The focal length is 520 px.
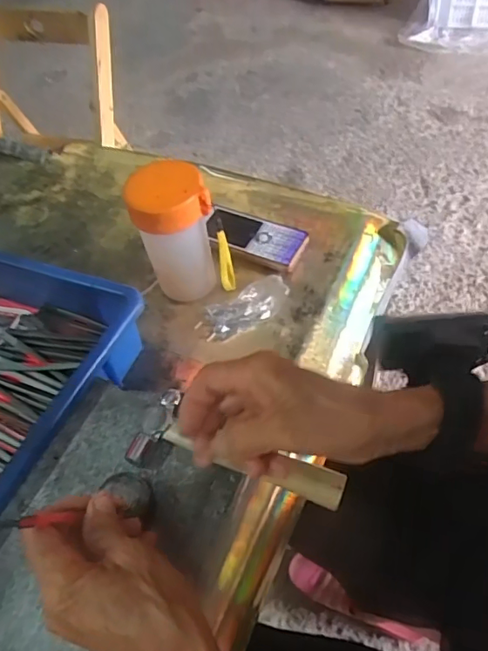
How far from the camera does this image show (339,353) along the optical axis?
51.3cm

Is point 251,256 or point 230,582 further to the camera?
point 251,256

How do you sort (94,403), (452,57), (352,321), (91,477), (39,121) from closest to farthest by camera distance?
(91,477), (94,403), (352,321), (452,57), (39,121)

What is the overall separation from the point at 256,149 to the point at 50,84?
89.5 centimetres

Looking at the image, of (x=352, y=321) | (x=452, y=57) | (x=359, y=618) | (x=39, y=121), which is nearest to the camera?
(x=352, y=321)

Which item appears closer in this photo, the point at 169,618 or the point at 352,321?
the point at 169,618

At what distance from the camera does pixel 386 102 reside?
169.2 cm

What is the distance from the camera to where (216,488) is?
0.359m

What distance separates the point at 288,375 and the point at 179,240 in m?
0.245

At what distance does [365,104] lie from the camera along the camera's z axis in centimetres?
170.0

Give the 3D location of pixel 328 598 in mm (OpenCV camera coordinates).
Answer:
(135, 434, 825)

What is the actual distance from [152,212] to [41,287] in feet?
0.493

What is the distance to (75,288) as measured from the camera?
0.486 meters

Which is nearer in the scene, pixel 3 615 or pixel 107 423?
pixel 3 615

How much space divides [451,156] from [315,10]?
42.18 inches

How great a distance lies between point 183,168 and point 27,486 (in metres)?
0.290

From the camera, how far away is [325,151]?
1.555 metres

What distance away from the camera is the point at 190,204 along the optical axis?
441mm

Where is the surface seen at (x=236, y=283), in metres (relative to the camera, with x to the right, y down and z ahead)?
(-0.008, -0.043, 0.542)

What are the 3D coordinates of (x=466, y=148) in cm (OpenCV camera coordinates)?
(63.3, -50.3, 150.2)

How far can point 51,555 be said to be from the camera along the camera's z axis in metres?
0.257

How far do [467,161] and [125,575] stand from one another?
1511mm

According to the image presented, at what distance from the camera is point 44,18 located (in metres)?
1.030
